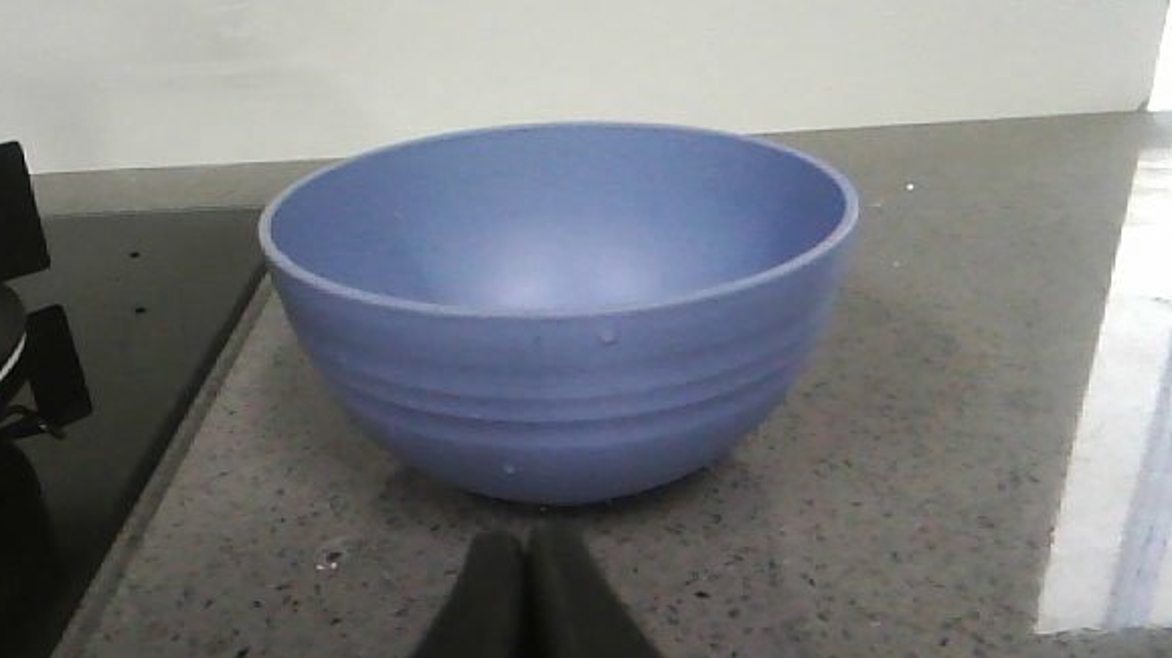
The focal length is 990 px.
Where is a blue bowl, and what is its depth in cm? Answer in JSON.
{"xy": [571, 241], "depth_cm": 33.5}
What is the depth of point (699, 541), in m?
0.243
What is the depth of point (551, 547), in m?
0.106
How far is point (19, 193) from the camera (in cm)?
36.9
